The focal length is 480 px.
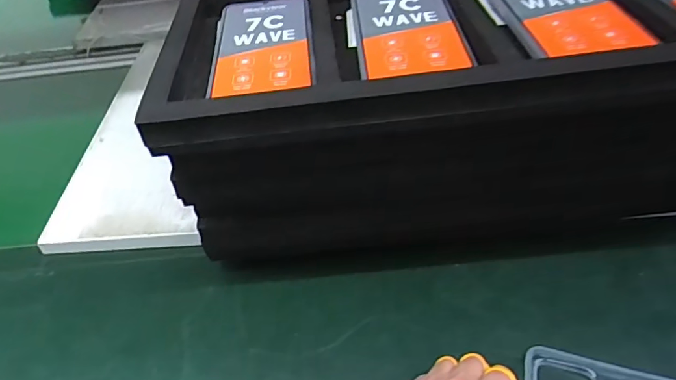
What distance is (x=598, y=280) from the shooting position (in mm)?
433

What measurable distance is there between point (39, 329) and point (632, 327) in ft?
1.718

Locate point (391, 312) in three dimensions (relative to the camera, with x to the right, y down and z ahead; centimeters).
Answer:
(4.6, 10.8, 43.2)

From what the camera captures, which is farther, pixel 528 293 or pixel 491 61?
pixel 528 293

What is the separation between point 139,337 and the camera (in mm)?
430

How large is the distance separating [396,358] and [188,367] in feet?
0.585

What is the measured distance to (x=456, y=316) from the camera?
0.428 m

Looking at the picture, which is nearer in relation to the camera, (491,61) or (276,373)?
(491,61)

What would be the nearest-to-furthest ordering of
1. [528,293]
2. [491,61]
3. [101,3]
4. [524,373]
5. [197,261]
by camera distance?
[491,61], [524,373], [528,293], [197,261], [101,3]

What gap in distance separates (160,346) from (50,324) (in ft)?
0.379

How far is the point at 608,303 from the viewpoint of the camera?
1.384ft

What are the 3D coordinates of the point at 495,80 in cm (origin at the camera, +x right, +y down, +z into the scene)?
(9.4, -6.6, 30.2)

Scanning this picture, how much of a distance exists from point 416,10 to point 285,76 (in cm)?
13.3

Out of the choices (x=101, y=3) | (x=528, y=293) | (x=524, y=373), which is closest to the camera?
(x=524, y=373)

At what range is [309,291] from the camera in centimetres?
44.7

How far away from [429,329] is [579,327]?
0.124 metres

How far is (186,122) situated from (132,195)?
265 millimetres

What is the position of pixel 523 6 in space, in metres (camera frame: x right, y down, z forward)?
(0.144, -0.144, 0.394)

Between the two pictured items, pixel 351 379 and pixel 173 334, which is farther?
pixel 173 334

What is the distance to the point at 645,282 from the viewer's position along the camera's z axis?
0.429 metres

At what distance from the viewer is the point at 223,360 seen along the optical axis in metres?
0.412

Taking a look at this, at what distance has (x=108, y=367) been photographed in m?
0.410

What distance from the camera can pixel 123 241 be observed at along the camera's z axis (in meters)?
0.487
